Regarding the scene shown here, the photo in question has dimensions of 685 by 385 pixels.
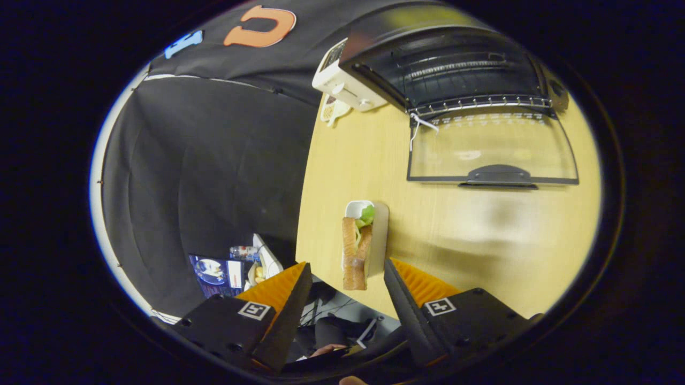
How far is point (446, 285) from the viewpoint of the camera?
84mm

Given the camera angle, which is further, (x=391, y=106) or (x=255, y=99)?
(x=255, y=99)

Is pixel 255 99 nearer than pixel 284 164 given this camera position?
Yes

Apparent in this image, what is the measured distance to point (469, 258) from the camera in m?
0.196

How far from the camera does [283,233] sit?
1.169 metres

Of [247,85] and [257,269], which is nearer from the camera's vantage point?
[247,85]

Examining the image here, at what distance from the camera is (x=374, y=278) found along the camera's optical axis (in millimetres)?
314

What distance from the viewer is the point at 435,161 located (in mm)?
262

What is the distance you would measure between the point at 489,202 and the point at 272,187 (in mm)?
1067

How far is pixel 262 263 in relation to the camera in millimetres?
914

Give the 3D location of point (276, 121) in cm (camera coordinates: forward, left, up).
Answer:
(80.4, 38.7, 47.0)

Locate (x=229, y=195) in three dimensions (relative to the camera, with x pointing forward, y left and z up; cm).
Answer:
(86.4, 71.0, 0.6)

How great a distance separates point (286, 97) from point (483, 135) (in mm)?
900

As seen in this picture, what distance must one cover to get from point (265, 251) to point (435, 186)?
1.013 meters

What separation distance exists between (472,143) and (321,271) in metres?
0.502

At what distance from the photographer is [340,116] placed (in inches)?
18.93

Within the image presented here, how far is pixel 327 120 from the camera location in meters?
0.503

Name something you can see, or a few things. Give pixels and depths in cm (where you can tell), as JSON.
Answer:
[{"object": "small white tray", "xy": [379, 235], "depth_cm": 29.3}, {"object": "bottle", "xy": [241, 251], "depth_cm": 96.9}, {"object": "sandwich", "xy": [353, 251]}, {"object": "screen", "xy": [219, 275], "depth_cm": 78.8}, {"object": "toaster oven", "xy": [444, 58]}, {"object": "wooden table", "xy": [481, 240], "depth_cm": 18.9}]
